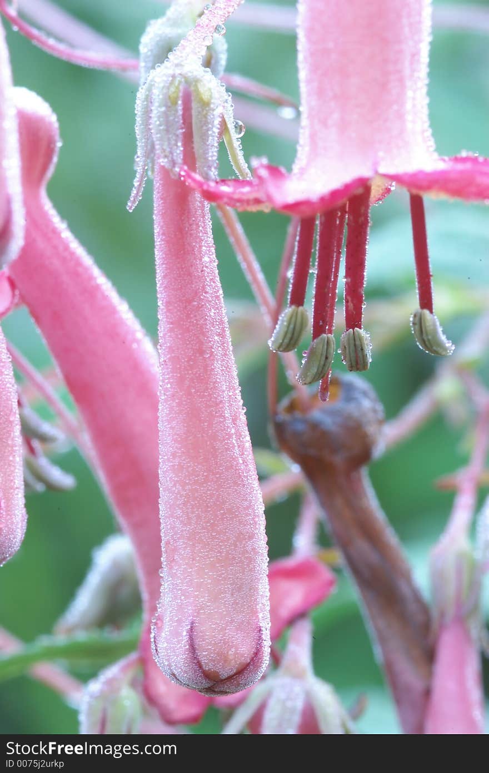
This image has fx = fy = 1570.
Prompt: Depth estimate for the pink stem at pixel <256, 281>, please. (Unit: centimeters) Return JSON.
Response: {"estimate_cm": 9.9}

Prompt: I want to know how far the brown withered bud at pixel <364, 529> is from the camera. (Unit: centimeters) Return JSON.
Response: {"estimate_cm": 11.0}

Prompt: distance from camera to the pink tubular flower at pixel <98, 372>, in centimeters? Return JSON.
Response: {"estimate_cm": 9.3}

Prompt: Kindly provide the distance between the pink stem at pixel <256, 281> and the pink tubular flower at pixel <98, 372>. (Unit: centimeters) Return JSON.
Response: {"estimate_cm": 1.2}

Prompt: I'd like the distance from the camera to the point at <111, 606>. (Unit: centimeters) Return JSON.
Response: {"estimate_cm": 12.9}

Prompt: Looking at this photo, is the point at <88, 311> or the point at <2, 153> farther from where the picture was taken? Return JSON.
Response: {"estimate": "point at <88, 311>"}

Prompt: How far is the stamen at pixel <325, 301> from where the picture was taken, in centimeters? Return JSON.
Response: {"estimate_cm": 8.3}

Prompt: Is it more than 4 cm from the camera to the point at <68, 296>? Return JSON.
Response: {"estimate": true}

